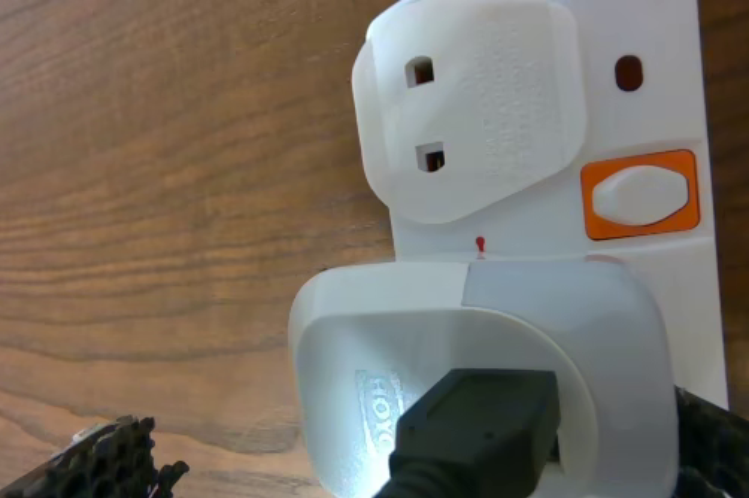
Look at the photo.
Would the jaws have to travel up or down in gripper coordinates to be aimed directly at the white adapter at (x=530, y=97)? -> up
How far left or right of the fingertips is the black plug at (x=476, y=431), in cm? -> 1.2 cm right
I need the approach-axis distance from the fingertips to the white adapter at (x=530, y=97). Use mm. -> 27 mm
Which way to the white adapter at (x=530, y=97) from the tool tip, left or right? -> right
